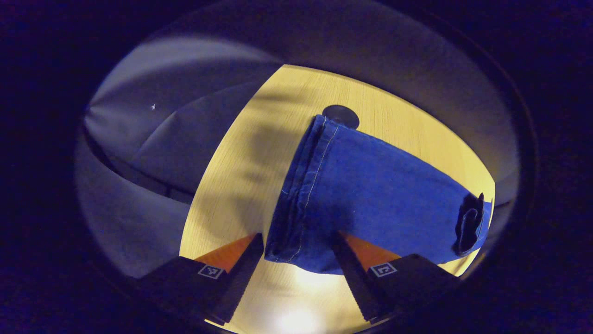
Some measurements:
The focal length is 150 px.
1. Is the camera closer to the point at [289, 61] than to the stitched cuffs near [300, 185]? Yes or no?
No.
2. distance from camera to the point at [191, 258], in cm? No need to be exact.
About 14 centimeters.
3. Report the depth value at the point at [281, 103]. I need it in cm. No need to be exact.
About 21 centimeters.
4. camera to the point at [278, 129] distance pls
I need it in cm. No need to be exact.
About 20 centimeters.
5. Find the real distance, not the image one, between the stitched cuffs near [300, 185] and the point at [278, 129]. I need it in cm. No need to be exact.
About 9 centimeters.
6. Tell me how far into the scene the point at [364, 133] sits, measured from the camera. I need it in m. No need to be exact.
About 0.19 meters.
